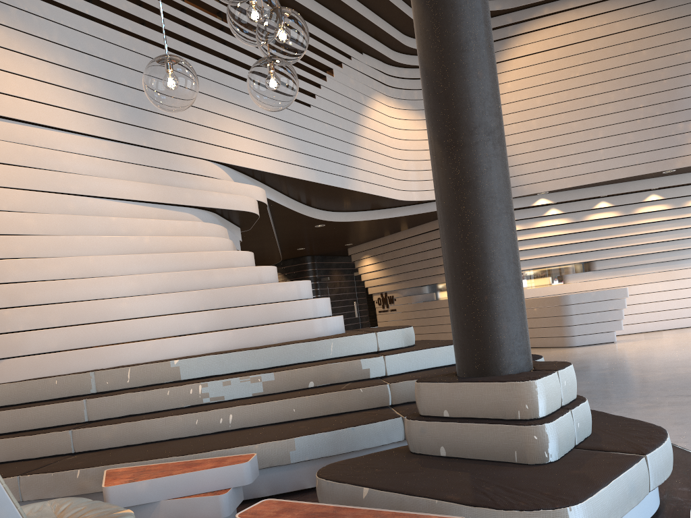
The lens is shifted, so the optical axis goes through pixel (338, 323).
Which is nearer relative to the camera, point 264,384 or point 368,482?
point 368,482

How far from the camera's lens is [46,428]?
4221 millimetres

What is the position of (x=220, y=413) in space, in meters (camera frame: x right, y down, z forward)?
(-0.82, 0.63, 4.14)

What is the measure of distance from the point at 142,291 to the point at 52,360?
2.83ft

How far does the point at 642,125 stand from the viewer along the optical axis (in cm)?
965

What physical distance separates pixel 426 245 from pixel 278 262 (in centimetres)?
397

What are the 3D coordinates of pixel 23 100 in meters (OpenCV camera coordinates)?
(-2.44, -1.73, 4.61)

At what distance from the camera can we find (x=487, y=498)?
222 centimetres

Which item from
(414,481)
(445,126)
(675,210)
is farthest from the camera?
(675,210)

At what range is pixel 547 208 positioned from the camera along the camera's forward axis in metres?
10.7

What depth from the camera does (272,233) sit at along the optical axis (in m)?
9.74

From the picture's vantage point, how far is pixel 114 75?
536cm

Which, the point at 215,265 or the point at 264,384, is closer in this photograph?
the point at 264,384

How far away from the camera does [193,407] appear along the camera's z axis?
14.3 feet

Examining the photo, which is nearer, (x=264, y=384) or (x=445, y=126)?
(x=445, y=126)

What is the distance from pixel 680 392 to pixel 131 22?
20.0 ft

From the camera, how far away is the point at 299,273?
52.6 ft

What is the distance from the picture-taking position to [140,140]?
218 inches

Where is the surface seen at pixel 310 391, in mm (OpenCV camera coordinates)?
(-206, 504, 4396)

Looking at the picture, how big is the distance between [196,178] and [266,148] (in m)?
1.35

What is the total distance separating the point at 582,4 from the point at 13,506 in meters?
10.9

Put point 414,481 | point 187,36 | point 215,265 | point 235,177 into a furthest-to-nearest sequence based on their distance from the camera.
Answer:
point 235,177
point 187,36
point 215,265
point 414,481

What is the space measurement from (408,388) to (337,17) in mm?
6567
